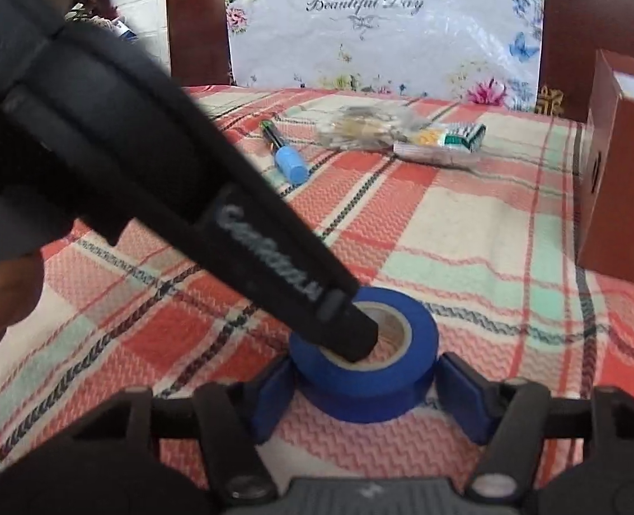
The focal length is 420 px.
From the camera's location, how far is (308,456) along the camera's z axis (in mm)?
128

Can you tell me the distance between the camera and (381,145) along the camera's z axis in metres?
0.328

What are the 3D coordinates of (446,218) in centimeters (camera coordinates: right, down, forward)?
(7.9, -2.4, 24.8)

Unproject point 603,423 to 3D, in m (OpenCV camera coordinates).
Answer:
(0.056, 0.033, 0.063)

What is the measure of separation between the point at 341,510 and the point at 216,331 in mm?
139

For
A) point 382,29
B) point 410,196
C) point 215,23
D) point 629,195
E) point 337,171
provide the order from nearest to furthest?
1. point 629,195
2. point 410,196
3. point 337,171
4. point 382,29
5. point 215,23

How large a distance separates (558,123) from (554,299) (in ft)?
1.007

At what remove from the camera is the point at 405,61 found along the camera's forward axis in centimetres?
49.4

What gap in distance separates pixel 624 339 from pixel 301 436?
150 mm

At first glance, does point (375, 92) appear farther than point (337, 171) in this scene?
Yes

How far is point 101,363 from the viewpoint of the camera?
0.547 feet

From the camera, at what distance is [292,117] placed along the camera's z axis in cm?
42.9

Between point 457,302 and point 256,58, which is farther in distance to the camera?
point 256,58

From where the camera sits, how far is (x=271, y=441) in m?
0.134

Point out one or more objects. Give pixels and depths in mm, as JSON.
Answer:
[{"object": "table", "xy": [473, 238], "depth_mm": 228}]

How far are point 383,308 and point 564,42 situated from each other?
450 millimetres

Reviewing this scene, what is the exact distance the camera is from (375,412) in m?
0.126

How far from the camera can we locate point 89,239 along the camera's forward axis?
0.843ft
